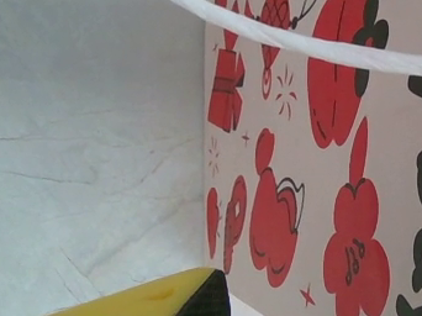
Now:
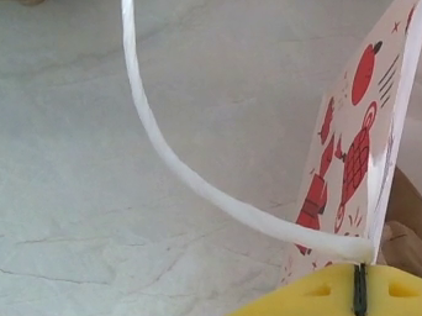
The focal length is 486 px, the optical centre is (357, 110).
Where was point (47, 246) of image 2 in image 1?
[24, 144]
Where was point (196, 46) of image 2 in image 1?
out of view
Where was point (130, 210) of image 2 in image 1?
[110, 112]
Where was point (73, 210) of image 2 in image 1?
[50, 109]
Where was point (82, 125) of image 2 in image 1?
[56, 23]
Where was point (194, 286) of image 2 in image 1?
[179, 189]
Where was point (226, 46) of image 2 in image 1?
out of view
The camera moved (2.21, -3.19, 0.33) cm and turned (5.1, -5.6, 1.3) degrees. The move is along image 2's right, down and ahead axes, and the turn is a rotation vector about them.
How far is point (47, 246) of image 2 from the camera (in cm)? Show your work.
Same point in image 1: (24, 144)
Lens distortion: small
Corrected for the turn = (24, 144) rotated by (-5.1, 5.6, -1.3) degrees = (88, 191)
Shift in y = 191 - 246 = -55 px
Pixels from centre = 191 - 110 = 81 px
Depth = (focal length * move down - pixels from centre * move ahead) / shift = (486 * (-3.19) - 81 * 0.33) / (-55) = (-1550.34 - 26.73) / (-55) = -1577.07 / (-55) = 28.7 cm
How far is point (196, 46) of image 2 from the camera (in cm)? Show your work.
Same point in image 1: out of view, so can't triangulate
Depth by eye ~ 35.5 cm
